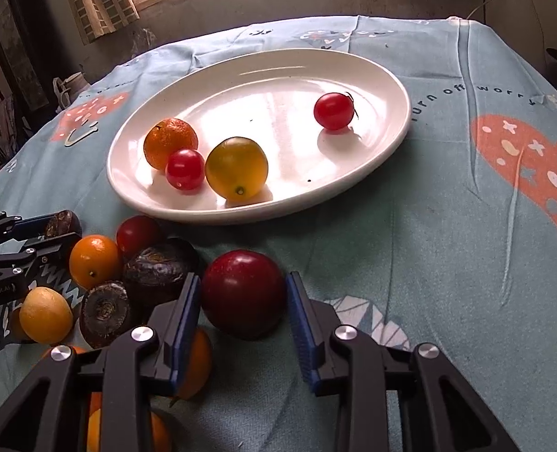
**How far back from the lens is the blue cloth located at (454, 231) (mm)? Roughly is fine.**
131 mm

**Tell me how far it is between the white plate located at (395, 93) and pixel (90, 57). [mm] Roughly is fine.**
1628 mm

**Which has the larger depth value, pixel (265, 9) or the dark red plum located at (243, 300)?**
pixel (265, 9)

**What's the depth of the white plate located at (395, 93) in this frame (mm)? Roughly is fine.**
194 mm

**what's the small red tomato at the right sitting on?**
The small red tomato is on the white plate.

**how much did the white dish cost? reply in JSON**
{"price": null, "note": "can't tell from the photo"}

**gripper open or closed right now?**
open, around the dark red fruit

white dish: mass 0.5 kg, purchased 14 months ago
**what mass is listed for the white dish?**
0.5 kg

